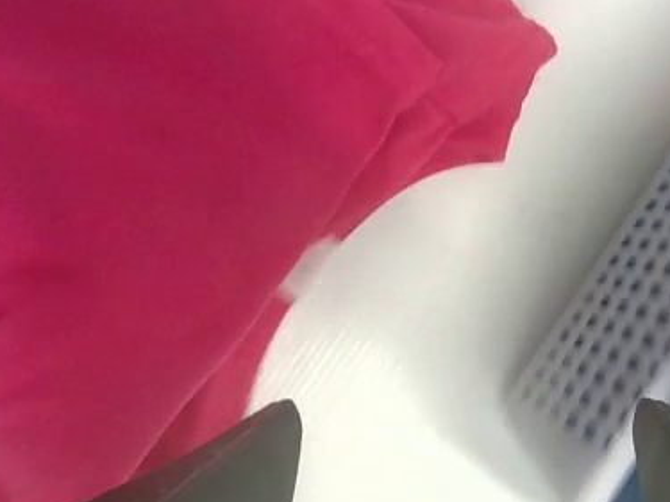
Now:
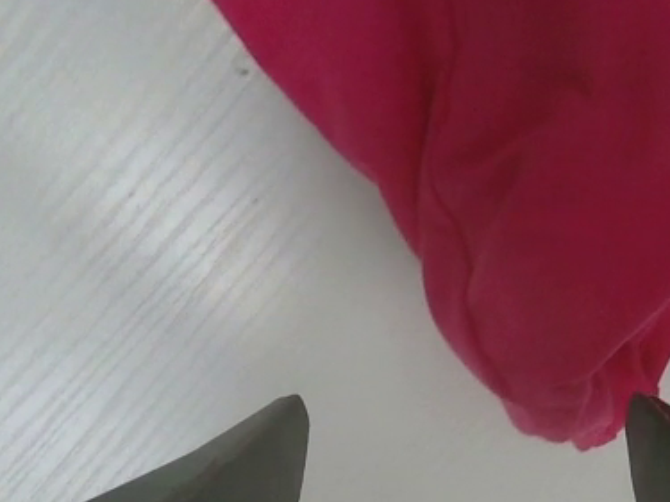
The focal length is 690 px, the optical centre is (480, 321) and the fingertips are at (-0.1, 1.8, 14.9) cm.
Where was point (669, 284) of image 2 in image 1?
[183, 386]
